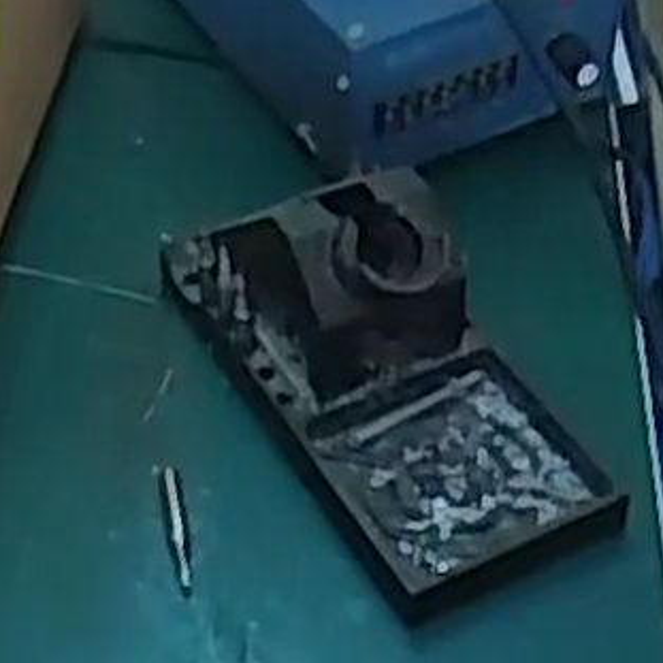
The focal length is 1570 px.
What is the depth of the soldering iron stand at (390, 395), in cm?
47.3
